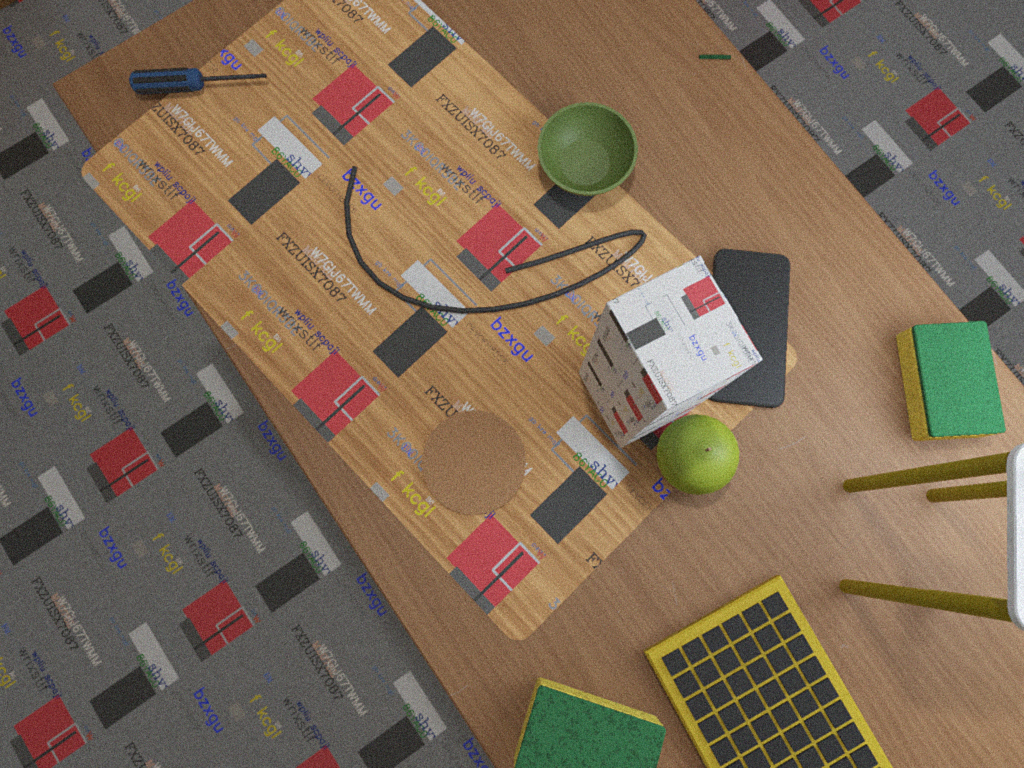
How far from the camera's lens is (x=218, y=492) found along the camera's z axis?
1.560 meters

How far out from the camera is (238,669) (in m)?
1.494

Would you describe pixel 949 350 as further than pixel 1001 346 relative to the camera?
No

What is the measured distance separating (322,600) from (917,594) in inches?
48.21

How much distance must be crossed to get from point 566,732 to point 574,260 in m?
0.398

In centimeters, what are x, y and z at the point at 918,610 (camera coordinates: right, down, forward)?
(34.1, 19.0, 64.3)

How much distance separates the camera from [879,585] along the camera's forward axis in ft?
1.905

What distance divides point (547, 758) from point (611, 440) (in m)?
0.258

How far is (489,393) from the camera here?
67.9cm

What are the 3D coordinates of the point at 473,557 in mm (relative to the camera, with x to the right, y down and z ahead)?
(-33, 147, 651)

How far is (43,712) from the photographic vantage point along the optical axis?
1.480 metres

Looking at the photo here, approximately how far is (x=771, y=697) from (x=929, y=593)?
0.552ft

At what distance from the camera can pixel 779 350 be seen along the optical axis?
0.677 metres

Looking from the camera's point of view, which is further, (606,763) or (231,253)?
(231,253)

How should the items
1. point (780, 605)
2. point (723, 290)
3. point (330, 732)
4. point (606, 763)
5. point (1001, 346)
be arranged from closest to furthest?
1. point (606, 763)
2. point (780, 605)
3. point (723, 290)
4. point (330, 732)
5. point (1001, 346)

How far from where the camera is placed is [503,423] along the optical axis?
670mm

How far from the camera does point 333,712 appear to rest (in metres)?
1.478

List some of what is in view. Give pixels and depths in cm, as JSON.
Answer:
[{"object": "screwdriver", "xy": [176, 80], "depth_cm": 71.8}, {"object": "phone", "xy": [762, 319], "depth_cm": 68.3}]
